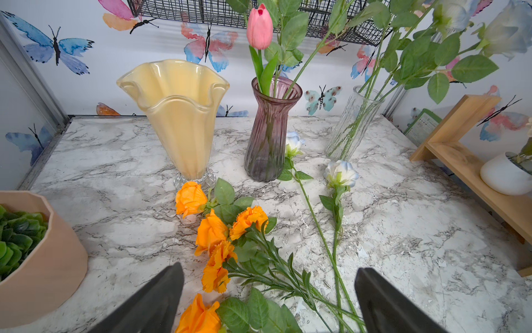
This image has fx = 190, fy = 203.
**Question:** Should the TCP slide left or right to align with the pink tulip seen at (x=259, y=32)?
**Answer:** left

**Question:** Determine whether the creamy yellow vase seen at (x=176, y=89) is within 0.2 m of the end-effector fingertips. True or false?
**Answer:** false

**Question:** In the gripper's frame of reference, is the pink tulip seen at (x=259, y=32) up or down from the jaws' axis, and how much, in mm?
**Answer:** 130 mm up

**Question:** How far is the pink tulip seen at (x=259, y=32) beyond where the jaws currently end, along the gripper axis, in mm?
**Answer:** around 249 mm

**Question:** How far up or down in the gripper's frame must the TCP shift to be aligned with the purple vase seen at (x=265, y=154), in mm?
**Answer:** 72 mm down

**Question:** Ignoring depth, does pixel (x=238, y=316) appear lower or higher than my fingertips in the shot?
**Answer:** lower

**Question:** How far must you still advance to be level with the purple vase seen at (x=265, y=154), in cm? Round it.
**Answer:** around 33 cm

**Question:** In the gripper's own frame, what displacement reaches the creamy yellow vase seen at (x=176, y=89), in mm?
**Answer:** 165 mm to the left; 57 mm up; 297 mm forward

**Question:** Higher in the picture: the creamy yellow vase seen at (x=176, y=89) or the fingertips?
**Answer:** the creamy yellow vase seen at (x=176, y=89)

